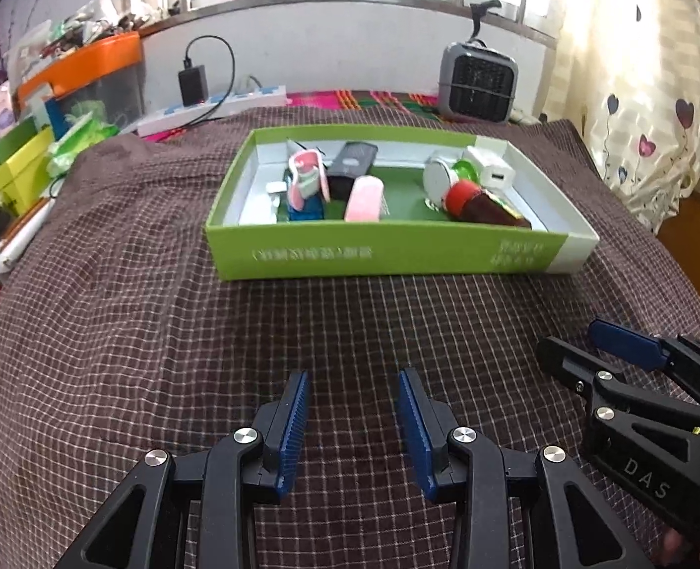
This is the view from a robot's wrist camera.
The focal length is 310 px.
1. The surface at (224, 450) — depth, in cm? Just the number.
6.7
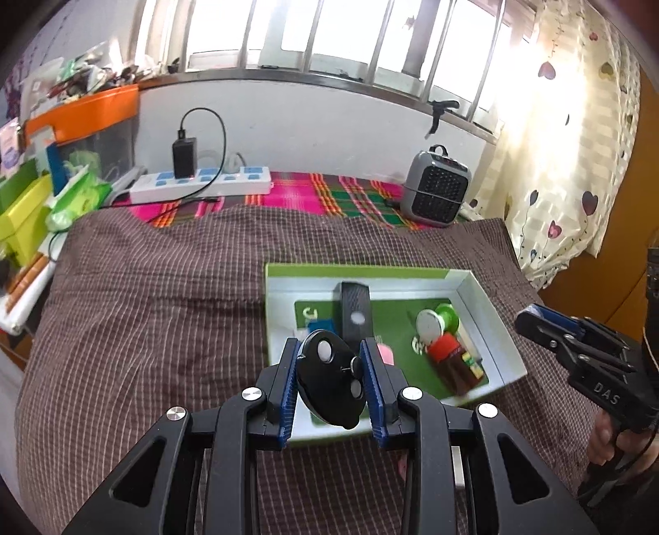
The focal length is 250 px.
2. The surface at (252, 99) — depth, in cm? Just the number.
41.8
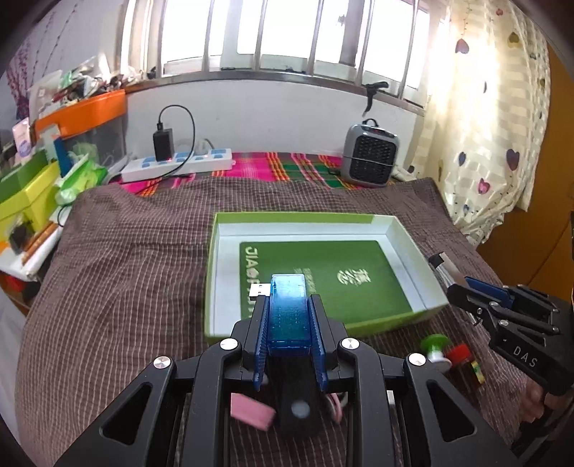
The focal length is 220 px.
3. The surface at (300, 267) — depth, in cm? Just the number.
24.2
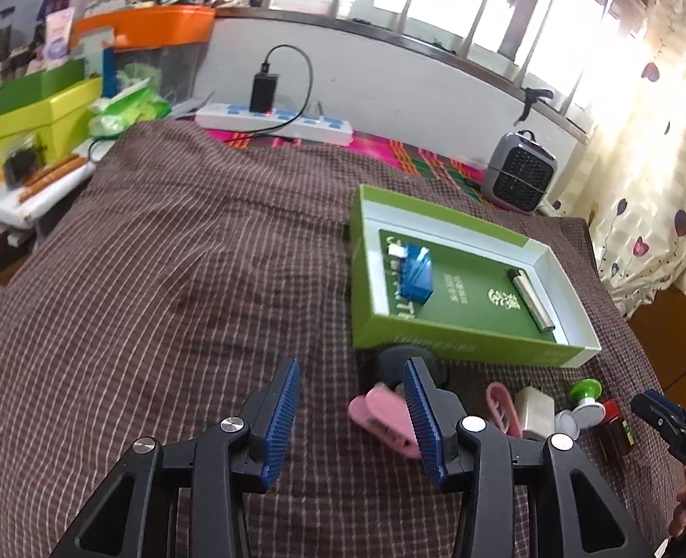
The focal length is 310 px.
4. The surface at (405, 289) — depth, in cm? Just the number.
21.9
